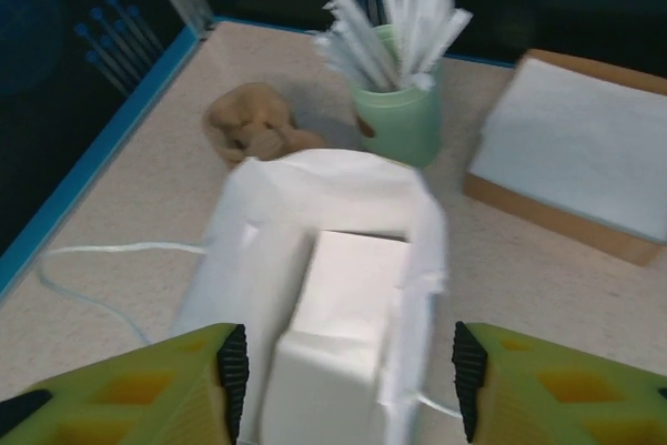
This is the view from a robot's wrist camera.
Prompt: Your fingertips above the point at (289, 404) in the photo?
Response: yes

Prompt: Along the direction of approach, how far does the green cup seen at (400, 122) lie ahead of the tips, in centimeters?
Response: 39.1

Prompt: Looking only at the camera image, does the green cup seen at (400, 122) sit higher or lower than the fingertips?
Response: higher

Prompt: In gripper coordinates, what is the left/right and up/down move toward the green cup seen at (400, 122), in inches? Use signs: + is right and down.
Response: (2.3, 3.1)

